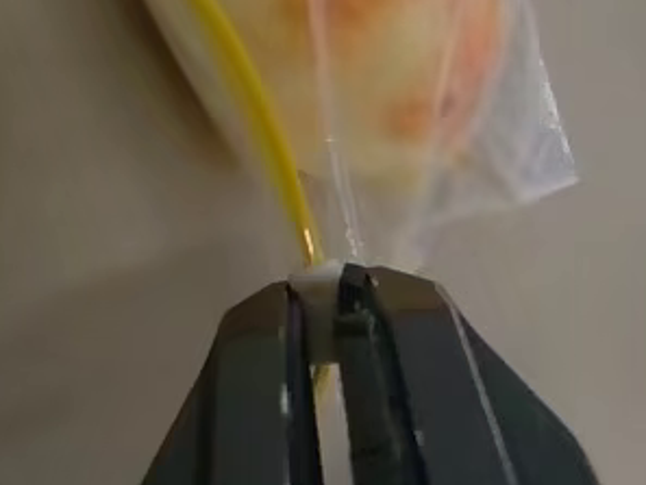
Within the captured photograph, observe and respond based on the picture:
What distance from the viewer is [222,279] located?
0.456 ft

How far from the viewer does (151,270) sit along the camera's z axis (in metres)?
0.127

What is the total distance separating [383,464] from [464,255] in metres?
0.135

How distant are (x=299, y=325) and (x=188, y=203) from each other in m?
0.052

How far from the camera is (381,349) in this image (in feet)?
0.264

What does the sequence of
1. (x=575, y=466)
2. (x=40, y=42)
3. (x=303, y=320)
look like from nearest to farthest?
(x=575, y=466) < (x=303, y=320) < (x=40, y=42)

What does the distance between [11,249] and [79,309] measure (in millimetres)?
13

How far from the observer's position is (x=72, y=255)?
11.7 centimetres

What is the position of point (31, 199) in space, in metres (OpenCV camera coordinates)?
(-0.039, -0.006, 0.113)

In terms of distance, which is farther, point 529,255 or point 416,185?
point 529,255

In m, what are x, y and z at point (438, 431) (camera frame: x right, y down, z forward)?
(0.009, 0.015, 0.069)

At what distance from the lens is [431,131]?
0.420 feet

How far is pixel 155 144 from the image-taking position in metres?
0.134

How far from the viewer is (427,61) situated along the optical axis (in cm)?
12.6

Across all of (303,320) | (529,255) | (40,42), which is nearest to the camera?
(303,320)

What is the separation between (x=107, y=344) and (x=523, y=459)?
0.067 metres

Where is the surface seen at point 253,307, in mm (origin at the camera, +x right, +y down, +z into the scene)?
(-7, 7, 92)

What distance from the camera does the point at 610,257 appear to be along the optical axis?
290mm

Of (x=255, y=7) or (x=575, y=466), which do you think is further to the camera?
(x=255, y=7)

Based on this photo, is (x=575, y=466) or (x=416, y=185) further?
(x=416, y=185)

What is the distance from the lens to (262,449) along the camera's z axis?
70 millimetres

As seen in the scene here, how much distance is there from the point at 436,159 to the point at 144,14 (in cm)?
5.3
